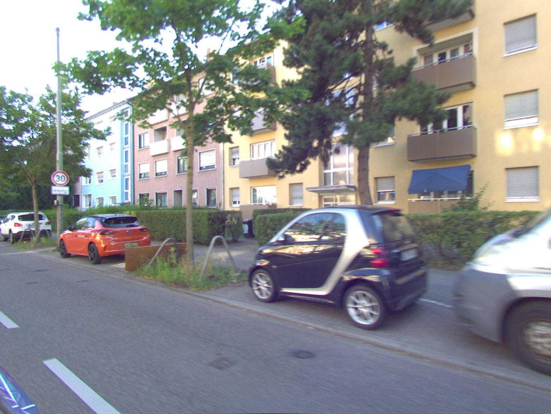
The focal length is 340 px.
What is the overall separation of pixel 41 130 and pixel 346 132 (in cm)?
1417

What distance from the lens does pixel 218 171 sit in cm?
2486

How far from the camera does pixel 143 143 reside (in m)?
32.5

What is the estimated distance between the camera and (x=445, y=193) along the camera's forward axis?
1533 cm

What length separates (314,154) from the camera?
1143 cm

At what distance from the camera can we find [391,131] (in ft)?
28.7

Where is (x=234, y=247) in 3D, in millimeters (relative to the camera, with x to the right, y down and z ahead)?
(-1625, 1543, 13546)

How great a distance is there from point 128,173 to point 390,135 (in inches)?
1221

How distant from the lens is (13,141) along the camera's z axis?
1537 centimetres

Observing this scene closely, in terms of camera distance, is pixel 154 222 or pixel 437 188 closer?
pixel 437 188

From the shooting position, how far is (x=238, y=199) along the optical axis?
23.6 m

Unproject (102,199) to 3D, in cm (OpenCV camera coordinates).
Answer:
(-1909, -78, 3782)

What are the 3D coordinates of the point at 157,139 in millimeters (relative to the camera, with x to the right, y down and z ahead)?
(-10772, -5965, 31176)

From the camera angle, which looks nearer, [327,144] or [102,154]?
[327,144]

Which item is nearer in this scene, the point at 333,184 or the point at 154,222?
the point at 154,222

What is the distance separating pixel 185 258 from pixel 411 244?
611cm

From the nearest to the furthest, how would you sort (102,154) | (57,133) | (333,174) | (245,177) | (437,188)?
(437,188)
(57,133)
(333,174)
(245,177)
(102,154)

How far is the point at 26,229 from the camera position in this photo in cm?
1756

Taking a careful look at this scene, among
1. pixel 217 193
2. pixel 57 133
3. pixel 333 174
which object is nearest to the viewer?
pixel 57 133

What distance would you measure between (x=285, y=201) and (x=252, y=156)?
168 inches

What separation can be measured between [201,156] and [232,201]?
16.7 feet

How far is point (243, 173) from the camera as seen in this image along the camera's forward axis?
21734 millimetres

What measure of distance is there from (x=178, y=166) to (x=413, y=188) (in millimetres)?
19993
